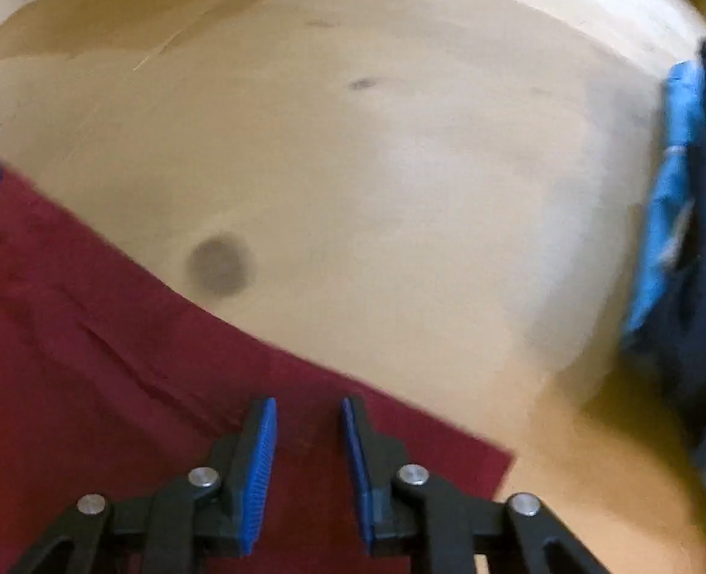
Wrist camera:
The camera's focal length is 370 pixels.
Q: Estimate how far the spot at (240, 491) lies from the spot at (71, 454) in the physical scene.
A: 8.7 cm
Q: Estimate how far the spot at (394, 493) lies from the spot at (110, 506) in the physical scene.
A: 6.0 cm
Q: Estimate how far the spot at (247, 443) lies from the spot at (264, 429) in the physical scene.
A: 0.7 cm
